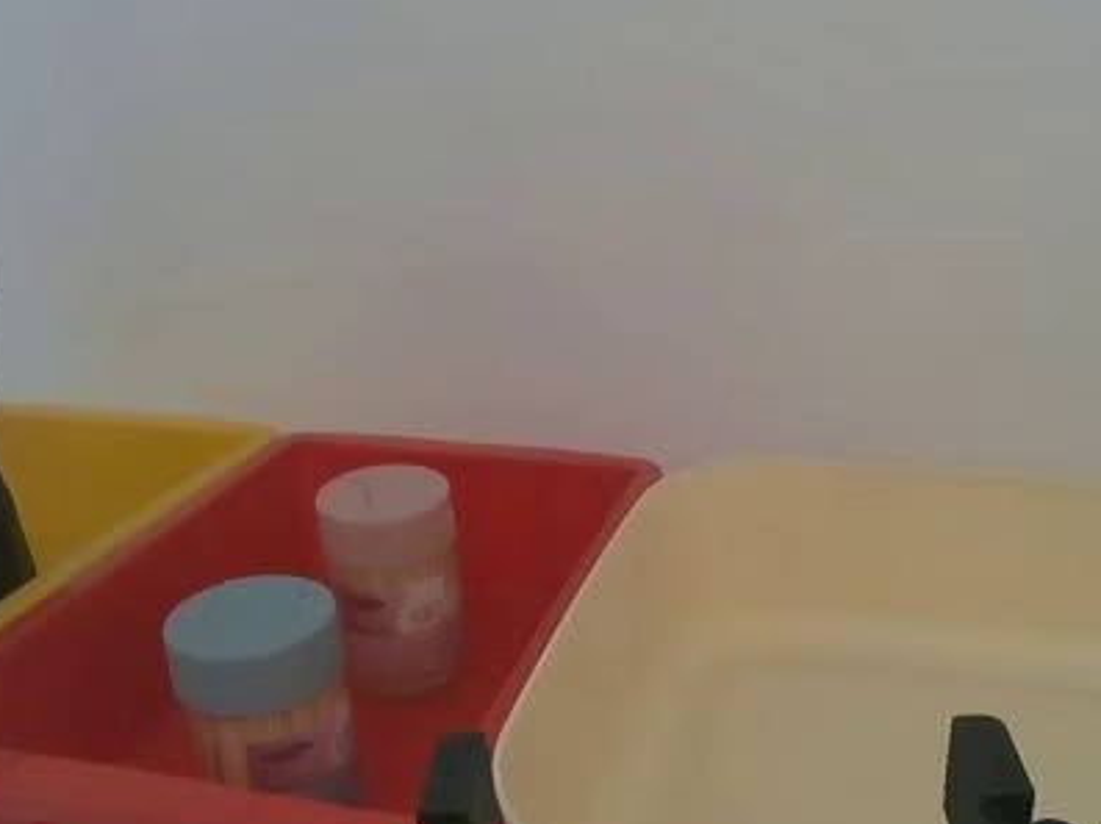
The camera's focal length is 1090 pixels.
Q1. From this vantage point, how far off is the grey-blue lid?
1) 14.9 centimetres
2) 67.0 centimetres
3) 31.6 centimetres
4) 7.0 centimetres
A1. 3)

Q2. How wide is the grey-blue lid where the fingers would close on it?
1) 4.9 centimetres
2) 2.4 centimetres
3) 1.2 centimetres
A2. 1)

